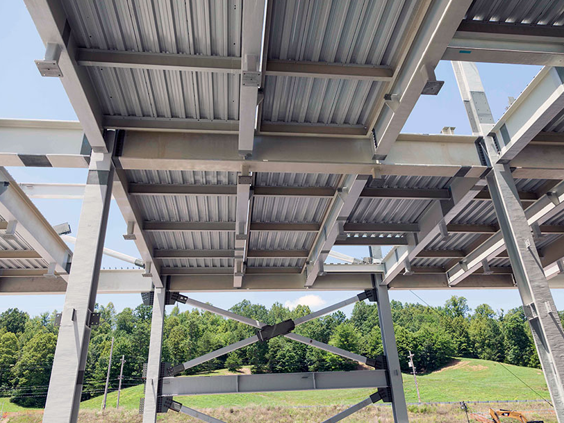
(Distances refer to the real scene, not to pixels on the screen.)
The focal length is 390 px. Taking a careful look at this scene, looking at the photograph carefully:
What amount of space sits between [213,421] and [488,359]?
55.2 meters

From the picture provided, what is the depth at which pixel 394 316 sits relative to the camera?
219 feet

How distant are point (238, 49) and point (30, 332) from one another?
65.8m

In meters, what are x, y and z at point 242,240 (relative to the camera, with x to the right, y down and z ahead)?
(-1.20, 0.90, 11.93)

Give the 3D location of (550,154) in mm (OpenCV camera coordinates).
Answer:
(6387, -1352, 9197)

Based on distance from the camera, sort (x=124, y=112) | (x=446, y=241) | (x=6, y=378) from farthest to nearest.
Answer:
(x=6, y=378), (x=446, y=241), (x=124, y=112)

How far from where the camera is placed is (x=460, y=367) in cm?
5462

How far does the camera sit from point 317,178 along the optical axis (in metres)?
10.7

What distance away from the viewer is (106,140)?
8.17 m

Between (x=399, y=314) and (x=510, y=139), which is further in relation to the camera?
(x=399, y=314)

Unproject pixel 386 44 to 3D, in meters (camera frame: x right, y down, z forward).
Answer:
(1.81, -2.88, 6.72)

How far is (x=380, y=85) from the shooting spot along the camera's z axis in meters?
7.56

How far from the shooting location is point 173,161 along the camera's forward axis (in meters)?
8.35

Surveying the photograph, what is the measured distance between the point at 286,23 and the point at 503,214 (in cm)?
619

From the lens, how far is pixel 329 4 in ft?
19.6

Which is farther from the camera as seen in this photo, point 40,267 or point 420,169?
point 40,267

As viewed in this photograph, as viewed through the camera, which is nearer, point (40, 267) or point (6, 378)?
point (40, 267)

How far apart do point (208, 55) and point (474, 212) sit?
9923mm

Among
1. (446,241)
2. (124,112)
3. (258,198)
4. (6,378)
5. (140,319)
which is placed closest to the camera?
(124,112)

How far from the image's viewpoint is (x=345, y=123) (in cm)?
875

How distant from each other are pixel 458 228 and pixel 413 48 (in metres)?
8.55

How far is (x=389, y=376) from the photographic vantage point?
15.3 metres

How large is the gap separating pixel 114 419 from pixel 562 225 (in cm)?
4303
